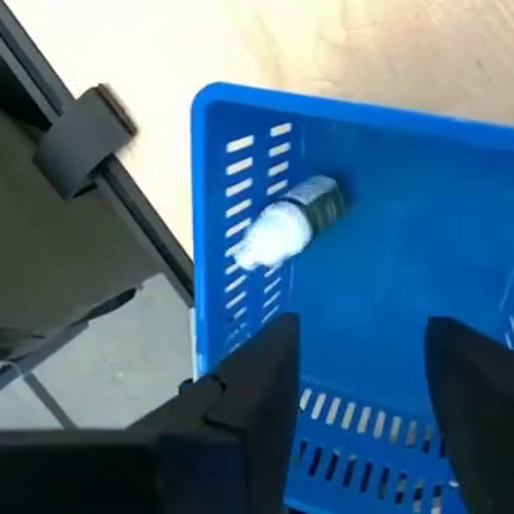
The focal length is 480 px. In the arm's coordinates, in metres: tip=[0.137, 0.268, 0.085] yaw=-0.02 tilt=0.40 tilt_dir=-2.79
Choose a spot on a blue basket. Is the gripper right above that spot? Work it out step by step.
Blue basket: at (431, 232)
Spot straight below the gripper: (427, 195)
Gap right in the picture ≈ 0.003 m
Gap up in the picture ≈ -0.014 m
Picture right, in the arm's axes = (cos(yaw), sin(yaw)) = (cos(-0.02), sin(-0.02)) = (1.000, -0.020)
Picture up, in the arm's axes = (-sin(yaw), cos(yaw)) = (0.020, 1.000)
Move = gap right × picture right + gap up × picture up = 0.003 × (1.000, -0.020) + (-0.014) × (0.020, 1.000) = (0.003, -0.014) m
Target = tip + move = (0.137, 0.268) + (0.003, -0.014) = (0.140, 0.254) m
Length of the move = √(0.003² + (-0.014)²) = 0.014 m
Lined up (within 0.02 m)? 0.014 < 0.02, so yes
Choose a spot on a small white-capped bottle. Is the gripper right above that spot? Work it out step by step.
Small white-capped bottle: at (290, 225)
Spot straight below the gripper: (427, 195)
Gap right in the picture ≈ -0.038 m
Gap up in the picture ≈ 0.000 m
Picture right, in the arm's axes = (cos(yaw), sin(yaw)) = (cos(-0.02), sin(-0.02)) = (1.000, -0.020)
Picture up, in the arm's axes = (-sin(yaw), cos(yaw)) = (0.020, 1.000)
Move = gap right × picture right + gap up × picture up = -0.038 × (1.000, -0.020) + 0.000 × (0.020, 1.000) = (-0.038, 0.001) m
Target = tip + move = (0.137, 0.268) + (-0.038, 0.001) = (0.099, 0.269) m
Length of the move = √((-0.038)² + 0.001²) = 0.038 m
Lined up (within 0.02 m)? 0.038 ≥ 0.02, so no
